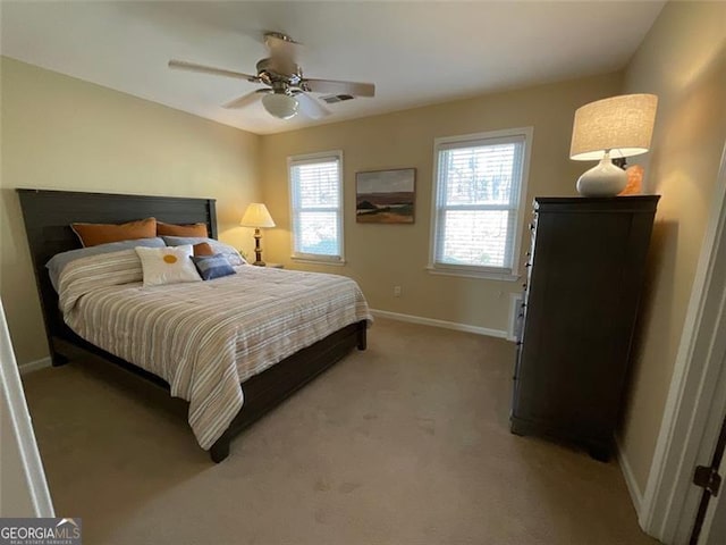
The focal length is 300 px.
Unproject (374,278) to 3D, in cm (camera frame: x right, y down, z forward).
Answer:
(15, 8, 395)

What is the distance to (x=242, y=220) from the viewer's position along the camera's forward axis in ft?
13.2

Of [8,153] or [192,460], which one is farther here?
[8,153]

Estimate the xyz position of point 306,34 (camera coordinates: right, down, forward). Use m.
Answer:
(-0.38, -1.60, 2.05)

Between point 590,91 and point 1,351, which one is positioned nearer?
point 1,351

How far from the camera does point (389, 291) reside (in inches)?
153

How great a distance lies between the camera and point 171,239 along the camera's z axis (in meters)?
3.03

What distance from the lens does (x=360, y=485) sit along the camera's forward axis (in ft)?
4.93

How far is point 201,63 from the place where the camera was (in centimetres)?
244

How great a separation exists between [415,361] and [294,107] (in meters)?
2.28

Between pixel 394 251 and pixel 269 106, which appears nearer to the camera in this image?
pixel 269 106

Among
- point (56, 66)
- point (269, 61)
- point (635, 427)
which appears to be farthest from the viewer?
point (56, 66)

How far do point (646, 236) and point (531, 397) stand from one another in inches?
40.3

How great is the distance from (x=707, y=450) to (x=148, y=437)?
8.78 feet

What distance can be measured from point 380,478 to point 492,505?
0.53 m

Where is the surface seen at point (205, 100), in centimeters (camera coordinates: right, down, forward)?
(-164, -179, 318)

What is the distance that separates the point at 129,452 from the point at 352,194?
3197 mm

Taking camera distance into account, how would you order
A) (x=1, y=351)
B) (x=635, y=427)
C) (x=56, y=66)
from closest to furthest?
(x=1, y=351)
(x=635, y=427)
(x=56, y=66)

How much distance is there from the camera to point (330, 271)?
14.1 feet

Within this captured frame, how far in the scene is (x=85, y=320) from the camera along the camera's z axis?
2199mm

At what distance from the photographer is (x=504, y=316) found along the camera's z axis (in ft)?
10.7

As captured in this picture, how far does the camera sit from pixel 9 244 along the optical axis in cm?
240

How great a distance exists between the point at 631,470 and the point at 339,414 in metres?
1.57
